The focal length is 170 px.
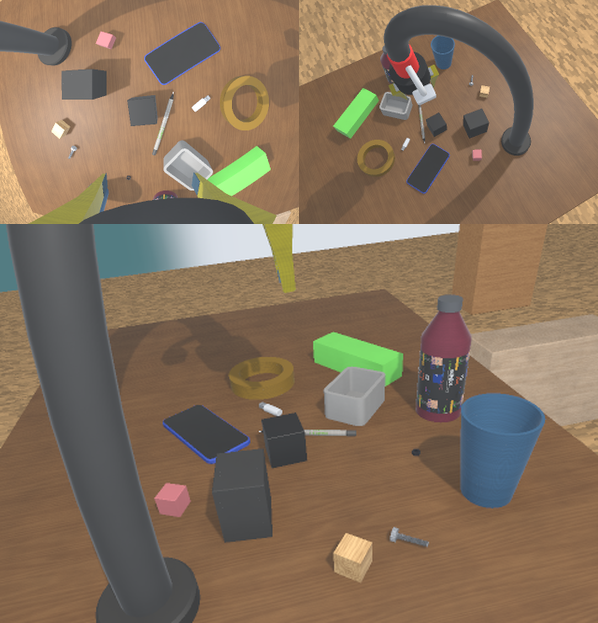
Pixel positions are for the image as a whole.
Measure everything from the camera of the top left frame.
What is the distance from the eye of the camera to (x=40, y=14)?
0.309 m

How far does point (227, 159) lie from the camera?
1.128 ft

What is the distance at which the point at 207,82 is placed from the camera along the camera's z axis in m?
0.317

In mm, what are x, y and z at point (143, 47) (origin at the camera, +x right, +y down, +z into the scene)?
(-10, -128, 314)

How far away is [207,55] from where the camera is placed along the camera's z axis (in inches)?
11.79

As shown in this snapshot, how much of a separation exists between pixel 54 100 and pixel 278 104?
1.735 ft

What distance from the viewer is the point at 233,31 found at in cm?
29.2

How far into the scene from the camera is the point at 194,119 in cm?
33.3

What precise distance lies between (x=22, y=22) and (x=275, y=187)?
2.775 feet

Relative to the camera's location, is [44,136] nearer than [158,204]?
No

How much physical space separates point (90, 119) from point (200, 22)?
0.313 m

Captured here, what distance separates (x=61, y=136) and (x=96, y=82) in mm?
159

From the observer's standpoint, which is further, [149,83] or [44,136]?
[44,136]

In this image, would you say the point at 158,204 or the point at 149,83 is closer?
the point at 158,204

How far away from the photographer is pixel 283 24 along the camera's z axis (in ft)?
0.892

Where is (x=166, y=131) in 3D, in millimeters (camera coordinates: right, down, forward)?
(35, 41, 342)

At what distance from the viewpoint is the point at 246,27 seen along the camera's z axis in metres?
0.287
